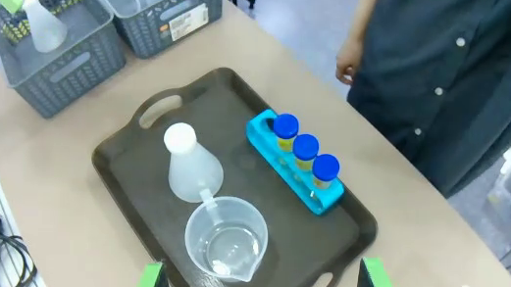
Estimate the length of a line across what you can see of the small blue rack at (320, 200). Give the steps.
Actual span ~ 17.3 cm
Edges: (252, 119), (333, 204)
Span in pixels = sqrt((333 - 252)**2 + (204 - 119)**2) = 117 px
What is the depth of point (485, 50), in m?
0.42
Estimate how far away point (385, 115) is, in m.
0.65
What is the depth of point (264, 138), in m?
0.52
